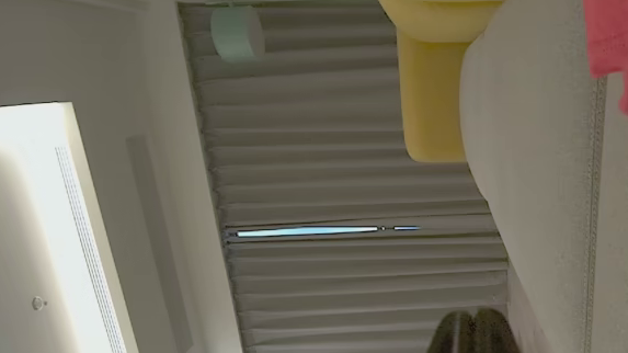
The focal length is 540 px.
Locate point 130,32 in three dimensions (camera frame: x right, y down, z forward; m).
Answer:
(-1.034, -0.822, 3.813)

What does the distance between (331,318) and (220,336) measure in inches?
32.30

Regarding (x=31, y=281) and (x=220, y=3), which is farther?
(x=220, y=3)

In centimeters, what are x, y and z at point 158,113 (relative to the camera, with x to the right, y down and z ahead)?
(-94.4, -37.1, 395.7)

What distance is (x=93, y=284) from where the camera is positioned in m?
3.37

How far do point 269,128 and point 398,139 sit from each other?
84.8cm

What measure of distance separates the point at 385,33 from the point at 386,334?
209.3 centimetres

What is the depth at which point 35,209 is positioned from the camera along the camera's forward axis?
3.14 meters

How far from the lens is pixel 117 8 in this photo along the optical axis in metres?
3.63

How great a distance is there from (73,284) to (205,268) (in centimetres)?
94.9

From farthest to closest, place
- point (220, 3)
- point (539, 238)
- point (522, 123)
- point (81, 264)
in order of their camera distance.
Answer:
point (220, 3)
point (81, 264)
point (522, 123)
point (539, 238)

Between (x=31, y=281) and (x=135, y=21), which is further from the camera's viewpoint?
(x=135, y=21)

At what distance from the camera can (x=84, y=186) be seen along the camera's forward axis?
328.2cm

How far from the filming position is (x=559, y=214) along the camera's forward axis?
0.58 metres

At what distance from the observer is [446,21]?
1772 millimetres

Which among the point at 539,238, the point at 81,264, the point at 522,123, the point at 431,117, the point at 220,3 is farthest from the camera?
the point at 220,3

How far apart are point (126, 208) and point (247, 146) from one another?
0.83 m

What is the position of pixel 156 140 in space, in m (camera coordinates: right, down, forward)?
(-0.974, -0.201, 3.981)

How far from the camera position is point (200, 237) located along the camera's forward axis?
4057 mm

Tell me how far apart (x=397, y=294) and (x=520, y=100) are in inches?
129.58

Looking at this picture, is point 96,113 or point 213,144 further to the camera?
point 213,144

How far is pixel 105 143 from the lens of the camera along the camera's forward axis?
349.2cm

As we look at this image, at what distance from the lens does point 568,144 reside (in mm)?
548
